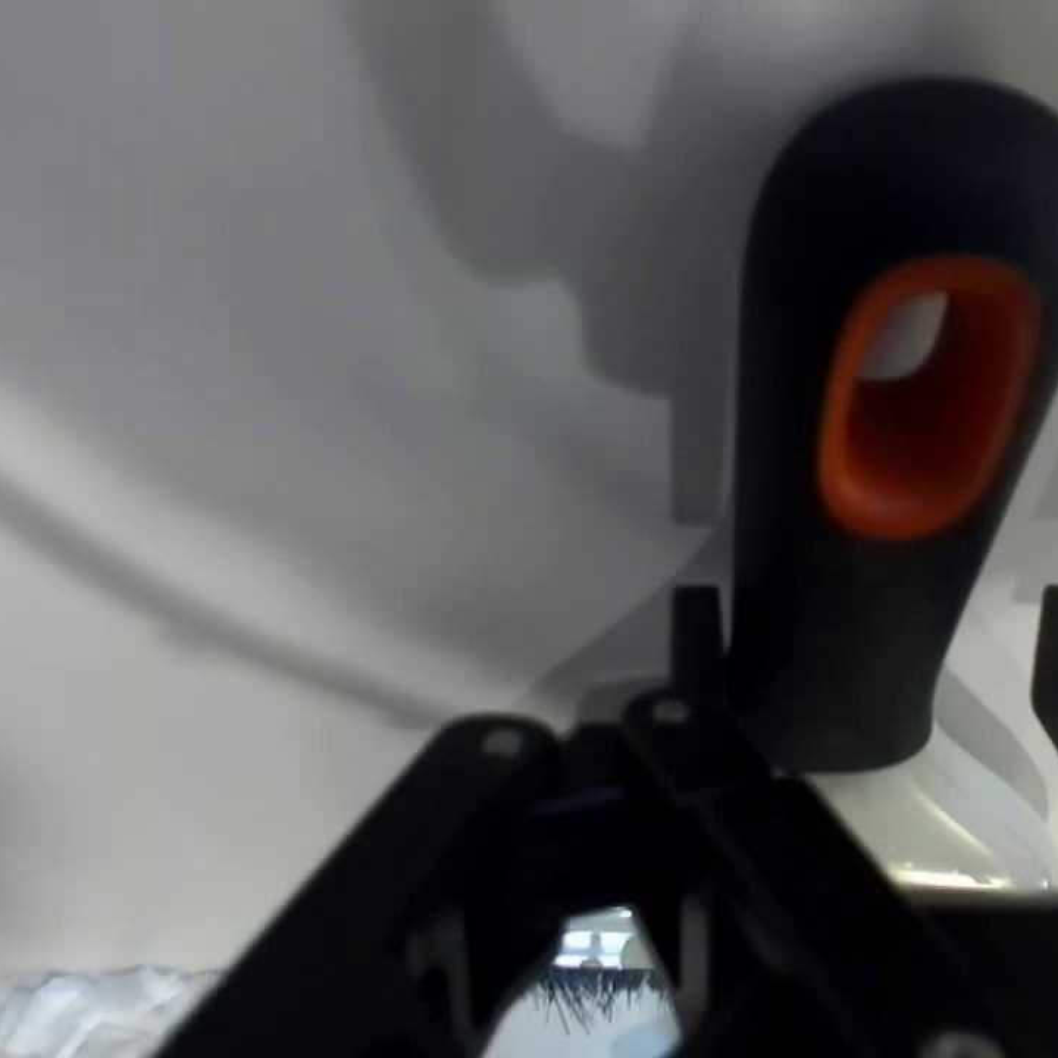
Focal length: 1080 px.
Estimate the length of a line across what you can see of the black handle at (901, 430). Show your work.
Physical span ≈ 3.5 cm
Edge pixels: (740, 369), (1018, 474)
Apparent span = √((1018 - 740)² + (474 - 369)²) = 297 px
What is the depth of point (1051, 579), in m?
0.181
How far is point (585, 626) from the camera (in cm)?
19.1
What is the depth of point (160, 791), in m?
0.242
